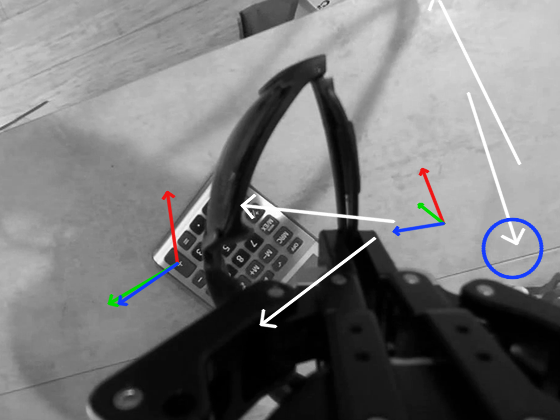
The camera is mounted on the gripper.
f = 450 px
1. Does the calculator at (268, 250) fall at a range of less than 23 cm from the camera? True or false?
false
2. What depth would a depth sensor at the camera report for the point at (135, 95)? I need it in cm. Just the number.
33.8
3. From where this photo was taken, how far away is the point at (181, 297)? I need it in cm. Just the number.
38.3
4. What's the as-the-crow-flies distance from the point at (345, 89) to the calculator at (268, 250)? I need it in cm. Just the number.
13.4
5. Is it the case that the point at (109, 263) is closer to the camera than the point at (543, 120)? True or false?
false
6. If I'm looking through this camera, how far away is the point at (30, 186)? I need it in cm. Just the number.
36.4
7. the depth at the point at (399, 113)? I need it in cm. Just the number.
32.9
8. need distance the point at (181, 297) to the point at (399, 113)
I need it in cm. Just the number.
23.3
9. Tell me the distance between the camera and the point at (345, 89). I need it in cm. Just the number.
32.7
